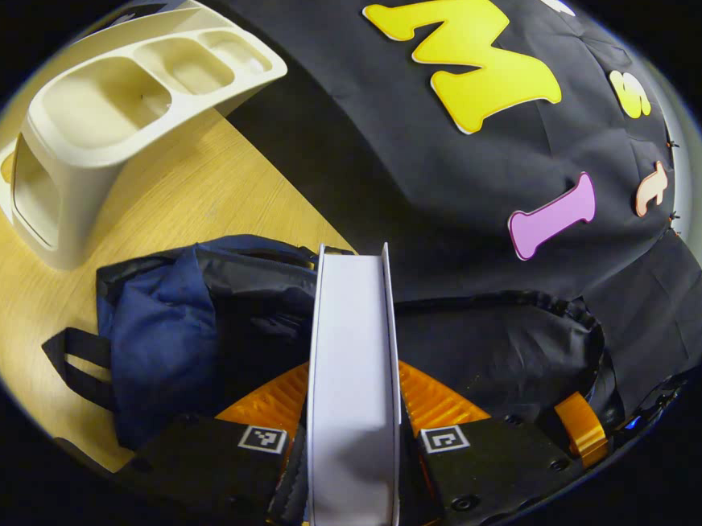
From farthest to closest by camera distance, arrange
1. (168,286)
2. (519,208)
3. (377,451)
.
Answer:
(519,208)
(168,286)
(377,451)

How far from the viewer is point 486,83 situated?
0.955ft

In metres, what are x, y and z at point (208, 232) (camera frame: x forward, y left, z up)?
(0.261, 0.164, 0.039)

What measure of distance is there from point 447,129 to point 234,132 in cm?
37.5

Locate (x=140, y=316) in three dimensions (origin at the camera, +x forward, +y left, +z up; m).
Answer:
(0.124, 0.141, -0.041)

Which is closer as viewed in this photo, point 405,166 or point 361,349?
point 361,349

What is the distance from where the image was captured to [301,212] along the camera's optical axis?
1.544ft

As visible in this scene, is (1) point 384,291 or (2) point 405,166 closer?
(1) point 384,291

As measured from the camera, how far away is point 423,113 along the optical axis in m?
0.354

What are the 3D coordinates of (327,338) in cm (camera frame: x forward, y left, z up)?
(11.7, 1.1, -4.1)

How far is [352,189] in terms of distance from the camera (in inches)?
18.55

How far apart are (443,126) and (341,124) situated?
177 millimetres

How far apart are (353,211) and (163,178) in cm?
36.8

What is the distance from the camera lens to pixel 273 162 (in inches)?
16.87

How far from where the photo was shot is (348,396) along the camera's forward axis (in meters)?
0.097

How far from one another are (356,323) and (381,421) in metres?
0.055

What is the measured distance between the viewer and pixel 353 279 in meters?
0.139

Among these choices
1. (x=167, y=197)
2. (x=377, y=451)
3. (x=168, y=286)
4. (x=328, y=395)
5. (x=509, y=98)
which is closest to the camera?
(x=377, y=451)

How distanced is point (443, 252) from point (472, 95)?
1.272 ft

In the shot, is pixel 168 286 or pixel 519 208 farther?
pixel 519 208

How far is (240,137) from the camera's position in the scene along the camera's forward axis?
372 millimetres

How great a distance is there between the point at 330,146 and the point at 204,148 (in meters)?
0.213

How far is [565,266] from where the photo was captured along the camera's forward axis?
471 millimetres
